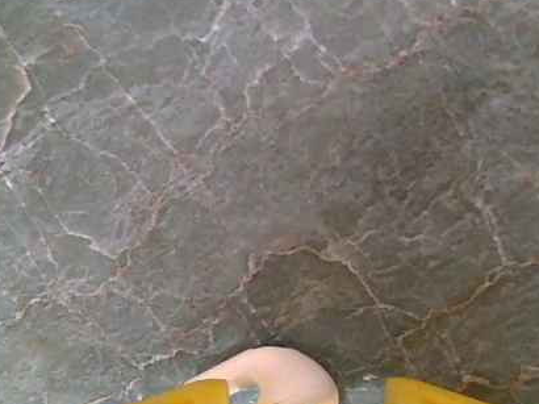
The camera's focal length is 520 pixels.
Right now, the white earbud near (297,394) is 0.1 inches from the gripper tips.
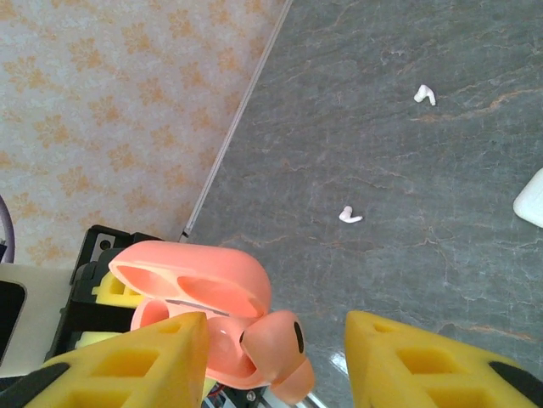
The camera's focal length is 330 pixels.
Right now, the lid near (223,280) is 0.8 inches from the gripper tips.
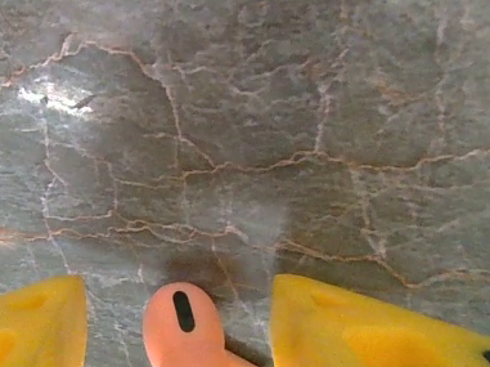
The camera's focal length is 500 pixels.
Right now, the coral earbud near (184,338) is 0.3 inches from the gripper tips.
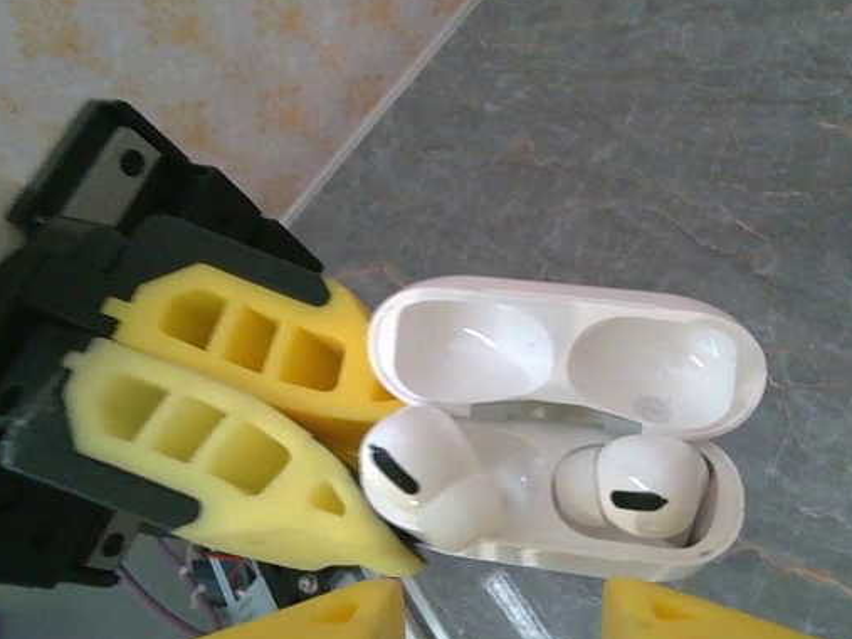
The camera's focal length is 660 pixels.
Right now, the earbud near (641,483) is 1.1 inches from the gripper tips.
